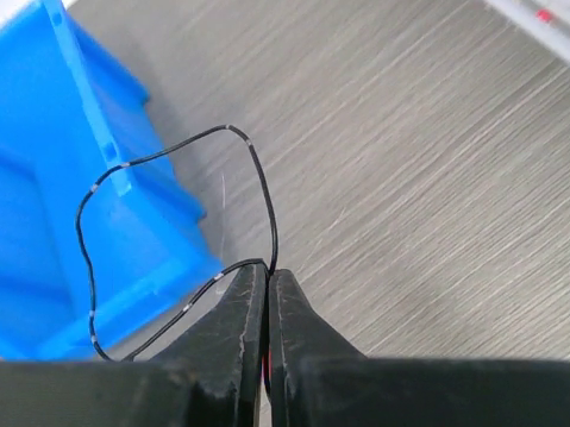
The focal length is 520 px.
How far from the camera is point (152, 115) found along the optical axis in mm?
457

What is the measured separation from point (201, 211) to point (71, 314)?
5.33 inches

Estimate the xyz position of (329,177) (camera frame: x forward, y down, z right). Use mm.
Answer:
(375, -26, 32)

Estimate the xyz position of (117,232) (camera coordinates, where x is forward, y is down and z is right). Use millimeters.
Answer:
(426, 16, -140)

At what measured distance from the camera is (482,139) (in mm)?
343

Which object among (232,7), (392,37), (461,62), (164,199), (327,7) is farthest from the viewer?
(232,7)

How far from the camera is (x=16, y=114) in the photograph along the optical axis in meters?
0.44

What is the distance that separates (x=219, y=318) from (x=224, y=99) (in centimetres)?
35.3

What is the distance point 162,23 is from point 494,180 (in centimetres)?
33.8

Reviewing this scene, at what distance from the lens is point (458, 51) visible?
37.0cm

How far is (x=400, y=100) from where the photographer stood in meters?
0.37

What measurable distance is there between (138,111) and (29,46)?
0.10 m

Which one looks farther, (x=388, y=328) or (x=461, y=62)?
(x=461, y=62)

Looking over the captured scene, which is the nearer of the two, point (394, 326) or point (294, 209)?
point (394, 326)

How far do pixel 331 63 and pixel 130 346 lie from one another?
0.27 metres

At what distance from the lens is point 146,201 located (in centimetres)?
30.0

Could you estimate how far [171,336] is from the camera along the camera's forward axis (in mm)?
380

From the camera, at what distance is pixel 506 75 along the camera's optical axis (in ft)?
1.15

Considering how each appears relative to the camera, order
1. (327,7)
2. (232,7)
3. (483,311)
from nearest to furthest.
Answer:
(483,311) → (327,7) → (232,7)

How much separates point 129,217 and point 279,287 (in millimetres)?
330

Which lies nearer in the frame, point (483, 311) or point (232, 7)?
point (483, 311)

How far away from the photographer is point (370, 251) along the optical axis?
34.6 centimetres

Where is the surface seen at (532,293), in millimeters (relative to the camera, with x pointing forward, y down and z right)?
(303, 47, 146)
